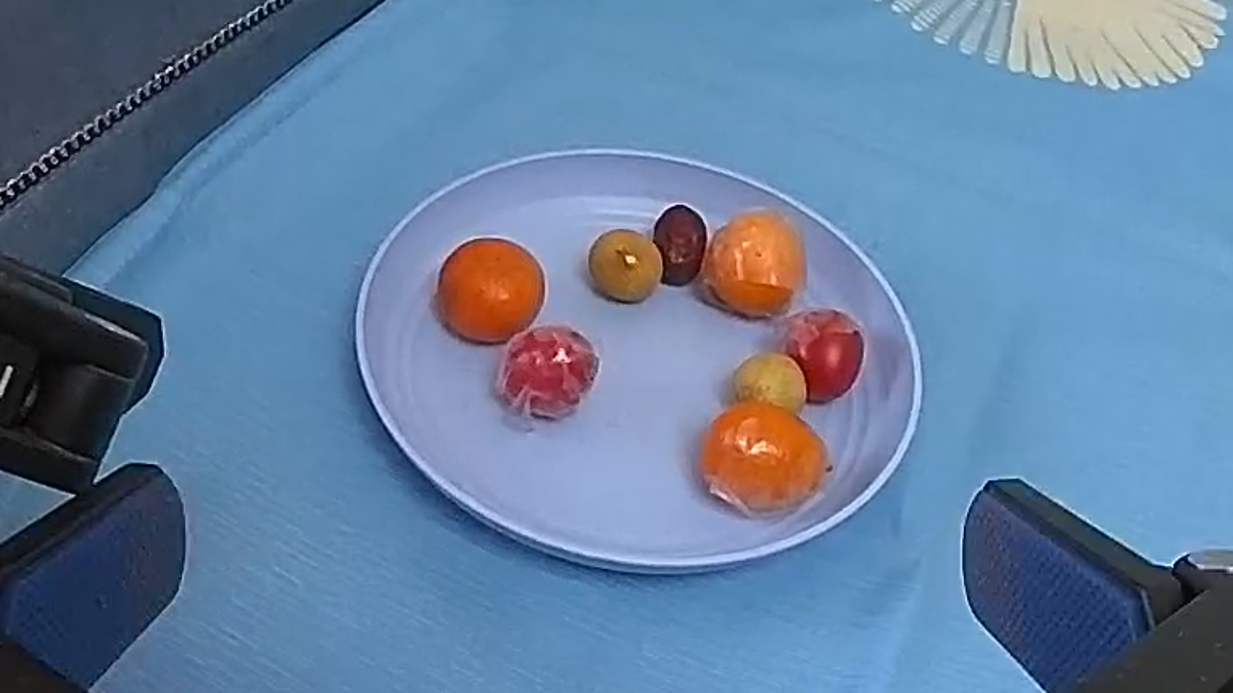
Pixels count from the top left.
Distance of the plastic-wrapped orange at (759, 265) from the lens, in centimetres? Answer: Around 44.9 cm.
Before I do anything, I need to know how wide the plastic-wrapped orange at (759, 265) is. In centimetres, please. Answer: Around 3.8 cm.
Measure the width of the tangerine at (490, 287) from the image. In centimetres, please. Answer: Around 3.8 cm.
